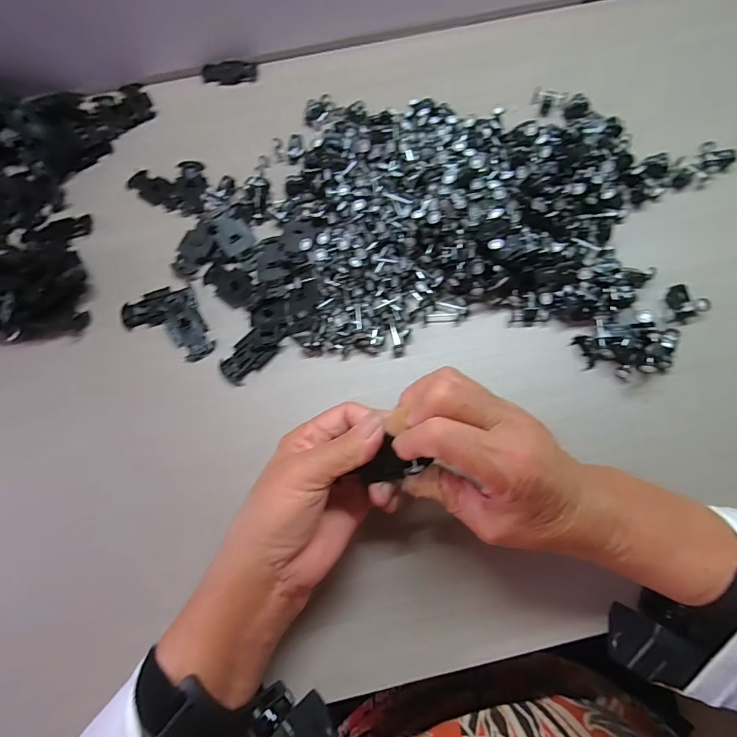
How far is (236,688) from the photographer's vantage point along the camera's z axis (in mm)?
212

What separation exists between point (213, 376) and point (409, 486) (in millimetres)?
185

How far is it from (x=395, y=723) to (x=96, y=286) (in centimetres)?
43.0

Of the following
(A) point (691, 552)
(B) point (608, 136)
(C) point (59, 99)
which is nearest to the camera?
(A) point (691, 552)

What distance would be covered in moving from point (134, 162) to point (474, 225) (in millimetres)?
351

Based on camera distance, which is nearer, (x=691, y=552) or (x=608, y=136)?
(x=691, y=552)

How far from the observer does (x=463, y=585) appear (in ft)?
0.861

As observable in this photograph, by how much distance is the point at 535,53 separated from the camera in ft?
1.649

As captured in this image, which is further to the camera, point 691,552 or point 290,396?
point 290,396

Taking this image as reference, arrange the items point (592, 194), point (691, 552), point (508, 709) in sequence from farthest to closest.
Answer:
point (592, 194), point (508, 709), point (691, 552)

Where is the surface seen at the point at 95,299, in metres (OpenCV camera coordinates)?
(-0.237, -0.060, 0.353)

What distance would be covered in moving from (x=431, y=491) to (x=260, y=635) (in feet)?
0.392

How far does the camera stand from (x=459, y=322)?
13.25 inches

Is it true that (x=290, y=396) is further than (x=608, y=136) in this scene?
No

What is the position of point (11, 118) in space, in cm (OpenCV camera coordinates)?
(-35.2, -24.6, 40.0)

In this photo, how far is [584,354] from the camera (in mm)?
318

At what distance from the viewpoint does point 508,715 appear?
0.909ft

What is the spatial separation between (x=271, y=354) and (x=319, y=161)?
0.190 m

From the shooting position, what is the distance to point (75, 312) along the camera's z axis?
0.342 metres

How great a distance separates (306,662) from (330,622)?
25 millimetres

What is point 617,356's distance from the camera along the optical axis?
0.309 m

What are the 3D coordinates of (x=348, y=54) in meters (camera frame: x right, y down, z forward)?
(-0.023, -0.374, 0.484)

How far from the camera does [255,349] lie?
32.8cm
